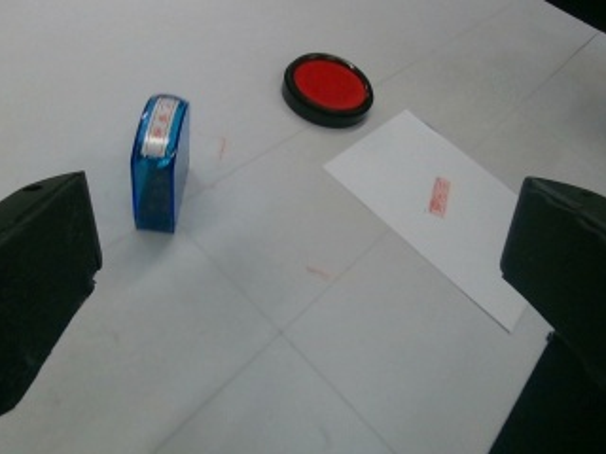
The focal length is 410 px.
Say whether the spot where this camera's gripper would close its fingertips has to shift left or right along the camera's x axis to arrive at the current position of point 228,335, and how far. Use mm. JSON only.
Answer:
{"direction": "left", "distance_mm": 33}

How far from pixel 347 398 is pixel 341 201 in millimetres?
118

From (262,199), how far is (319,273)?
0.186ft

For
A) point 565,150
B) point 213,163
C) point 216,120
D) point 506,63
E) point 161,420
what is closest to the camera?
point 161,420

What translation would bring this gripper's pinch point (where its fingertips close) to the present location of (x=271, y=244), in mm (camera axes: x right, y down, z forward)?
(-14, 15, 123)

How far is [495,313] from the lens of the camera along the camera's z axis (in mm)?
247

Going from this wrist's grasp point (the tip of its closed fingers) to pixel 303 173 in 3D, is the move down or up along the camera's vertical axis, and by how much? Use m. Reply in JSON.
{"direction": "up", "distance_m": 0.030}

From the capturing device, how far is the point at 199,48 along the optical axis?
12.26 inches

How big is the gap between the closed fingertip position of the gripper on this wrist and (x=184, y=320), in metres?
0.113

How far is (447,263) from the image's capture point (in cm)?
25.7

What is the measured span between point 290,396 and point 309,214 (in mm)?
105

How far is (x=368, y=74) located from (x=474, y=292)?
19.8cm

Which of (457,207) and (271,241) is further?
(457,207)

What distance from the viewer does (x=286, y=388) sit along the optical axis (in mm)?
190

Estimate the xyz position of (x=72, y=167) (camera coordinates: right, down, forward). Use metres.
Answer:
(-0.131, -0.034, 0.224)

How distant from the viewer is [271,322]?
0.206m

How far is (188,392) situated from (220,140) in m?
0.155

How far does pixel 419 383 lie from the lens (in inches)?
8.27

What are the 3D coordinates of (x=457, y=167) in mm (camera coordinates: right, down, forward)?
(112, -44, 310)

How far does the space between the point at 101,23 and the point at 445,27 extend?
0.327 meters

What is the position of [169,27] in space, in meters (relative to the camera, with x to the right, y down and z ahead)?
(-0.106, -0.158, 0.317)

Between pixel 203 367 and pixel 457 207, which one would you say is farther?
pixel 457 207

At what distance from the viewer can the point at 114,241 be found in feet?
0.679

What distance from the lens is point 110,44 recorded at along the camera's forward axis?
28.9cm

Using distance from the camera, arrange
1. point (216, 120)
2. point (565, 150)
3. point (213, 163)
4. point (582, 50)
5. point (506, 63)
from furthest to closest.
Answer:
1. point (582, 50)
2. point (506, 63)
3. point (565, 150)
4. point (216, 120)
5. point (213, 163)

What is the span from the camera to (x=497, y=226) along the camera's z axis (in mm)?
287

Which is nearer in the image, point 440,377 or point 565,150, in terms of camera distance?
point 440,377
